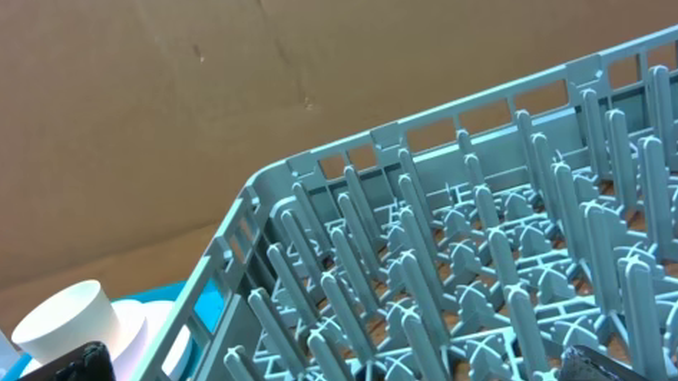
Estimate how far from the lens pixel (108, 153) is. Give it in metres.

0.675 m.

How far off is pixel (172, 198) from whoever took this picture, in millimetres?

Maybe 692 mm.

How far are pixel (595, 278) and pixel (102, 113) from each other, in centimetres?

Around 62.7 cm, point to point.

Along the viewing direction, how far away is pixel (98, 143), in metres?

0.668 m or so.

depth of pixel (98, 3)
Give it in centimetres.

Around 57.2 cm.

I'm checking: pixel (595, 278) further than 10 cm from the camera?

yep

